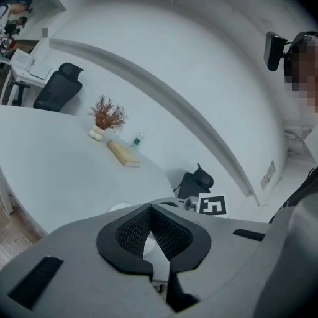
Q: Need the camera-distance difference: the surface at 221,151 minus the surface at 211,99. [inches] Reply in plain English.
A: The surface at 221,151 is more remote from the camera than the surface at 211,99 by 12.5 in.
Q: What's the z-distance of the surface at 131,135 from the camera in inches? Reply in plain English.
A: The estimated depth of the surface at 131,135 from the camera is 38.9 in.
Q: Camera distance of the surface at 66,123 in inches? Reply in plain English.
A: From the lens, the surface at 66,123 is about 14.2 in away.
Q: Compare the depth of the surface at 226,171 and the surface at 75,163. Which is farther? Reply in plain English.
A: Comparing the surface at 75,163 and the surface at 226,171, the more distant object is the surface at 226,171.
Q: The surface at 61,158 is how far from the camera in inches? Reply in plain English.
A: Along the camera's viewing axis, the surface at 61,158 is 8.1 in out.
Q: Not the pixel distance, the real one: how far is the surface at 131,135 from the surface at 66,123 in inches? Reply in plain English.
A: The surface at 131,135 and the surface at 66,123 sit about 26.3 in from each other.
